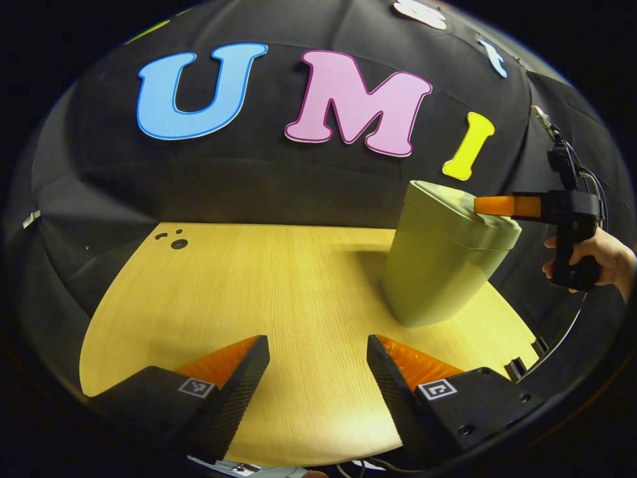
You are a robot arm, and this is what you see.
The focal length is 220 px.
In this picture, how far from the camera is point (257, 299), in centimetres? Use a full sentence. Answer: Point (257, 299) has a depth from the camera of 40 cm.
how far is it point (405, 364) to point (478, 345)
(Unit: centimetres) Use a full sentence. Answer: In the real scene, point (405, 364) and point (478, 345) are separated by 45 cm, point to point.
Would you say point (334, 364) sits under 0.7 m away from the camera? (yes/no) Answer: yes
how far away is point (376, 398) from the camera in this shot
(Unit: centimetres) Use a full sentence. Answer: Looking through the camera, point (376, 398) is about 24 cm away.
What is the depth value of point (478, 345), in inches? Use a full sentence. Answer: Seen from the camera, point (478, 345) lies at a depth of 13 in.
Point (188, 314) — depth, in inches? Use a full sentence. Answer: The depth of point (188, 314) is 13 in.
